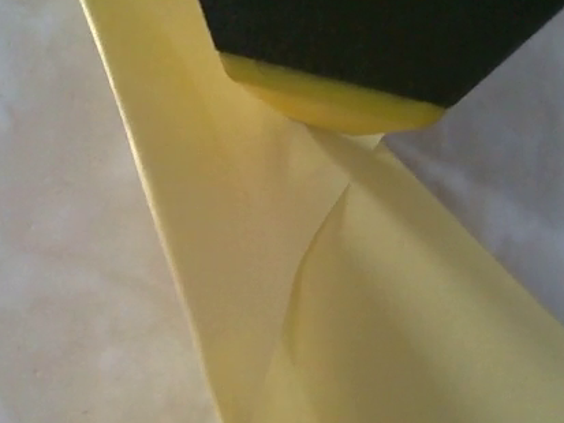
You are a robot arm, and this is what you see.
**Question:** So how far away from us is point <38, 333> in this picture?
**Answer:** Estimated at 10.2 cm.

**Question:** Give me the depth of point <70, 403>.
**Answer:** I'd estimate 10.3 cm.

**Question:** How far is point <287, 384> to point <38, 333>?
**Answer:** roughly 5.5 cm

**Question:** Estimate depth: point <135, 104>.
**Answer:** It's about 11.4 cm away.

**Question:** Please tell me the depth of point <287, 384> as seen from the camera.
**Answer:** Point <287, 384> sits about 11.9 cm away.

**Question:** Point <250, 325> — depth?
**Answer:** Approximately 11.8 cm.

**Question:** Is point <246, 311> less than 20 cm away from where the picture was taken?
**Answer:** yes

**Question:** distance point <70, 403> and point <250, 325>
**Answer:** Straight line: 4.1 cm.

